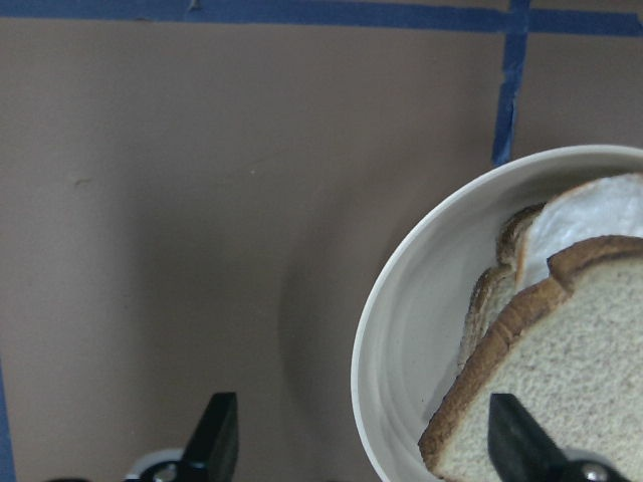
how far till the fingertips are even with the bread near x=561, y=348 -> 33 millimetres
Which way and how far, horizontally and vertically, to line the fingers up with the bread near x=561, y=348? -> right 85 millimetres, up 10 millimetres
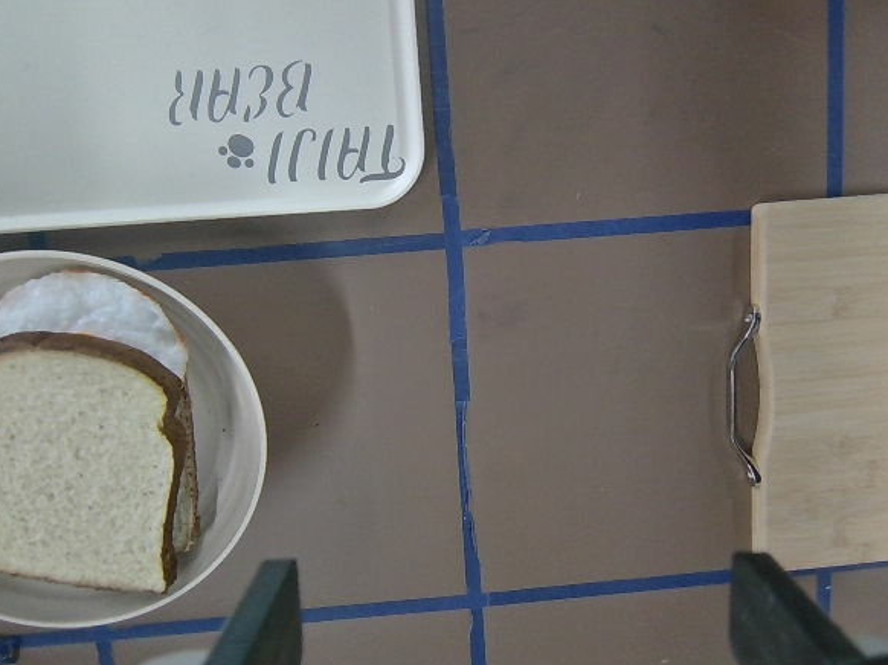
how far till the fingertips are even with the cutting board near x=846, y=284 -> 280 millimetres
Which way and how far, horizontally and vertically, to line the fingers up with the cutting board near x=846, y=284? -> right 224 millimetres, up 46 millimetres
